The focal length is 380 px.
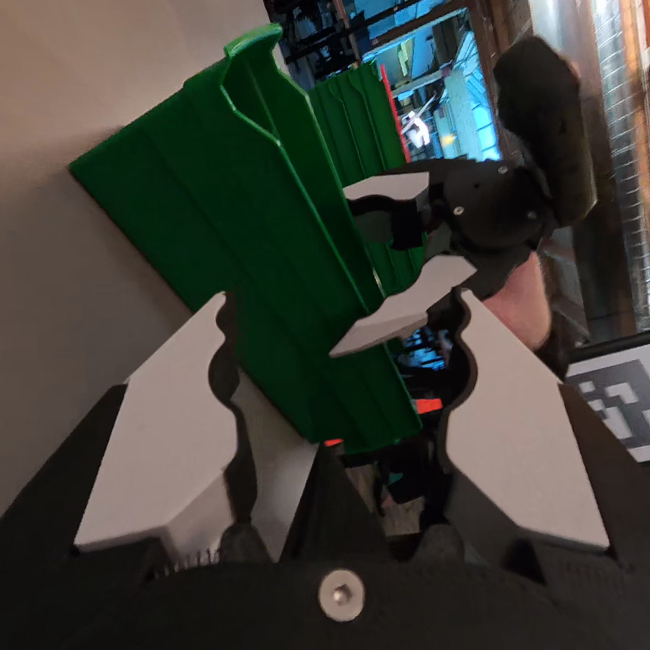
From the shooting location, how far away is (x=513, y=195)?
0.769 ft

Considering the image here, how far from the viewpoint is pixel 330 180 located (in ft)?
0.86

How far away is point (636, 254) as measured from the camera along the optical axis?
3.49 metres

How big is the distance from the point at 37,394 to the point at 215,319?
0.09 meters

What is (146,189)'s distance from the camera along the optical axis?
0.19 m

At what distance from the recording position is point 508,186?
238 mm

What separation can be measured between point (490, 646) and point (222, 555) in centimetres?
3.8

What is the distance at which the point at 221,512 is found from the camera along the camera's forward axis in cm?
7.0

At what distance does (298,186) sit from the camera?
182mm

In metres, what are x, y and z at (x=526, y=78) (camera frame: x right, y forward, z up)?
(0.089, 0.166, 0.109)

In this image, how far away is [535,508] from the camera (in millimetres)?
61

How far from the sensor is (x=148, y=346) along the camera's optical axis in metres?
0.20

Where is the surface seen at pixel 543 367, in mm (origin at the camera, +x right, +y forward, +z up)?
(54, 91, -10)

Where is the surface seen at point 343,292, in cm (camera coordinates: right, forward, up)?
(1.2, 22.6, 1.9)

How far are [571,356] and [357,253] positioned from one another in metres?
0.66

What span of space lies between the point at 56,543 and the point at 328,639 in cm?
4.4

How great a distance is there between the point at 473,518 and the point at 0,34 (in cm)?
25.9
